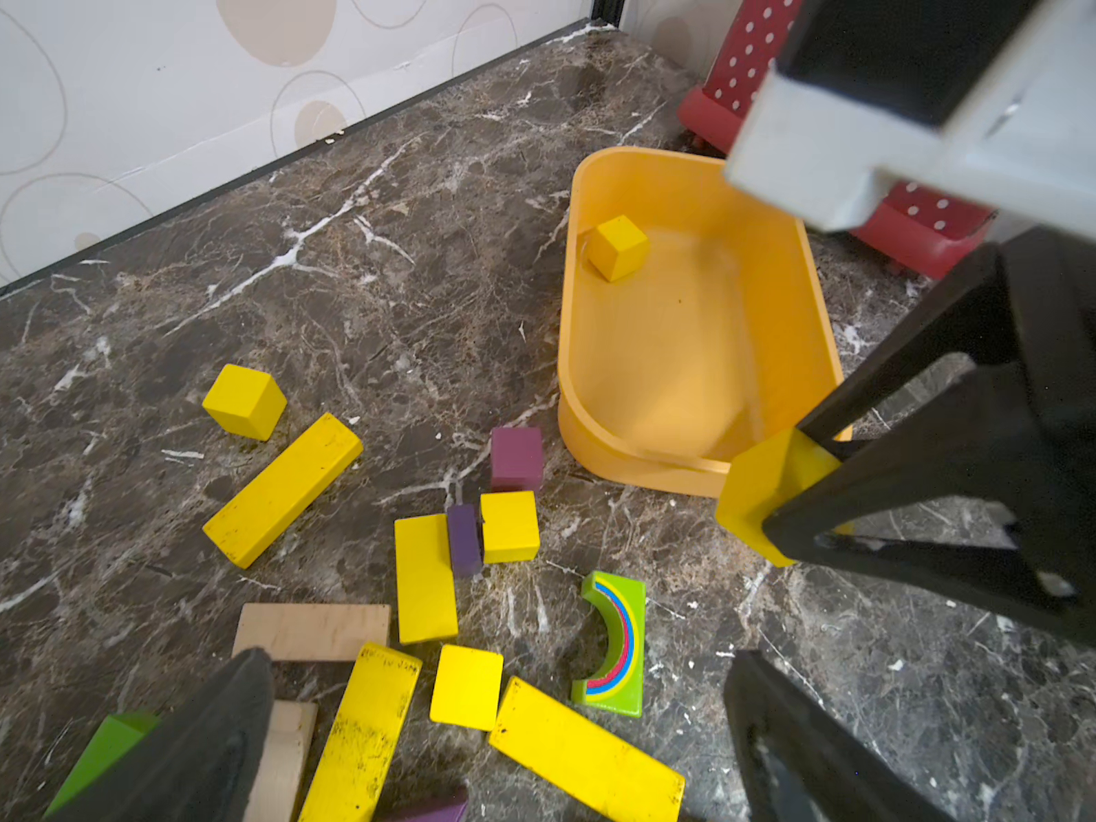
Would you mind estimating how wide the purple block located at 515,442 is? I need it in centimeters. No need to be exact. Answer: Close to 3 cm.
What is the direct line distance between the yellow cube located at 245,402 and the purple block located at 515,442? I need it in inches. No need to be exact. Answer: Looks like 6 in.
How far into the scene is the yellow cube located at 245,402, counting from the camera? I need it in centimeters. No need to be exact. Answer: 27 cm from the camera.
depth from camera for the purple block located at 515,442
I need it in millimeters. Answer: It's 274 mm away.
